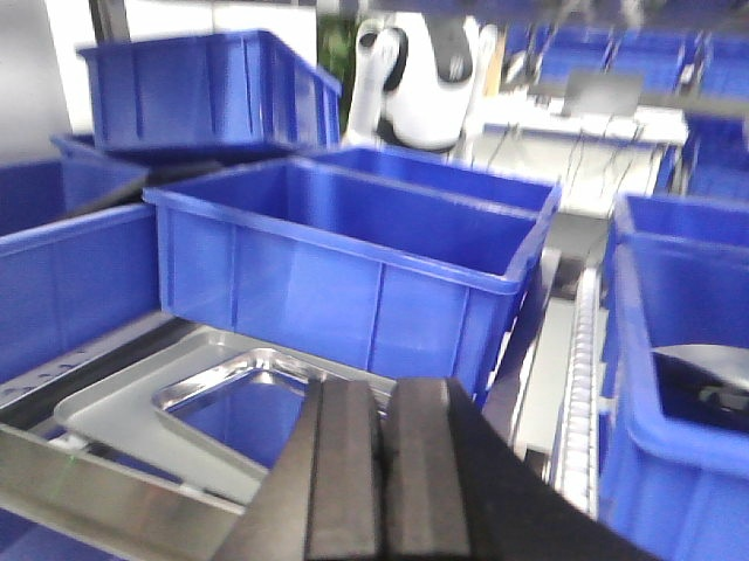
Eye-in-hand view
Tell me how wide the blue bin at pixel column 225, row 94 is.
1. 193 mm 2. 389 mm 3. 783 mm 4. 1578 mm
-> 1. 193 mm
